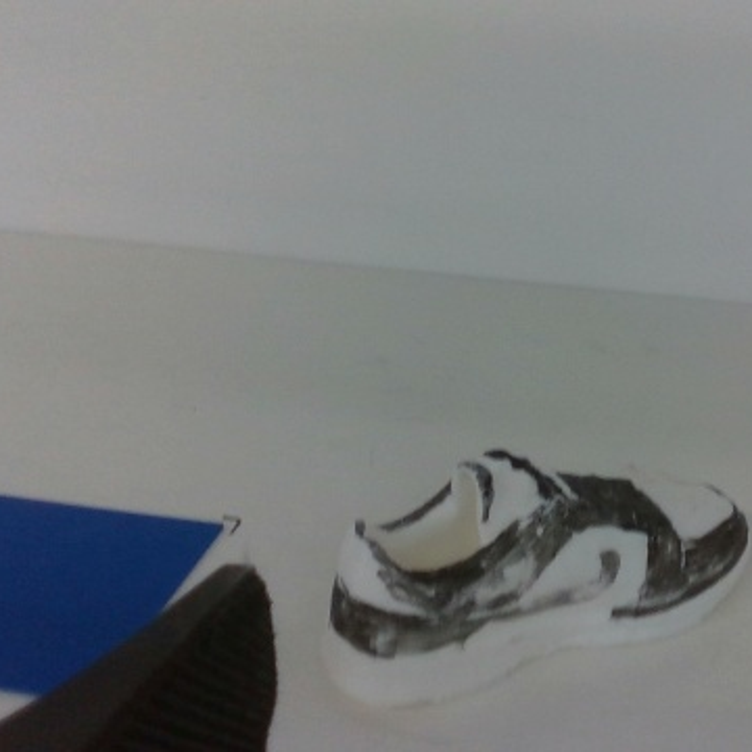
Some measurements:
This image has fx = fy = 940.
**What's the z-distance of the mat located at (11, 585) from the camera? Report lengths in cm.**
36.5 cm.

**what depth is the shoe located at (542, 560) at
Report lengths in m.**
0.333 m.

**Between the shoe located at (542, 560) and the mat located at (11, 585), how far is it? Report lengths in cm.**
20.6 cm.

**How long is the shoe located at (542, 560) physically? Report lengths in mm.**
165 mm.

